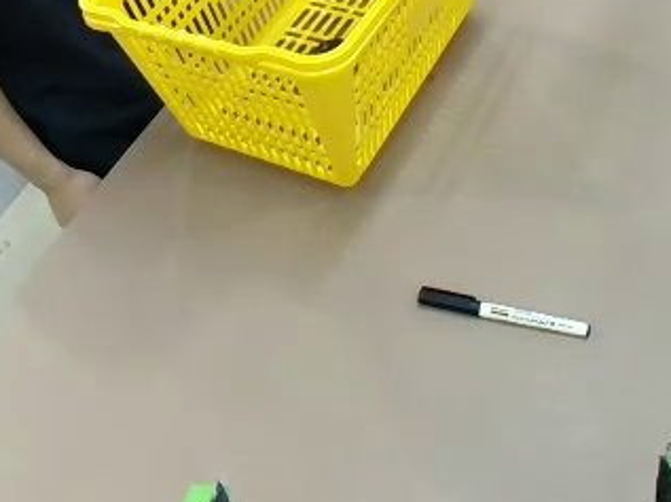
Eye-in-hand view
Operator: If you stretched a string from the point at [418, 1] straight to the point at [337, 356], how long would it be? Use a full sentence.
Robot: A string stretched from the point at [418, 1] to the point at [337, 356] would measure 29.6 cm.
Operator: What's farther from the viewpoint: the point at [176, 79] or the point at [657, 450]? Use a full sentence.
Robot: Of the point at [176, 79] and the point at [657, 450], the one sitting further away is the point at [176, 79].
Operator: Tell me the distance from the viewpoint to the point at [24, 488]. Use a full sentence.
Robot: Looking through the camera, the point at [24, 488] is about 57.2 cm away.
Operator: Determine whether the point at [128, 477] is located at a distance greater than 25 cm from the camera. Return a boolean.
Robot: true
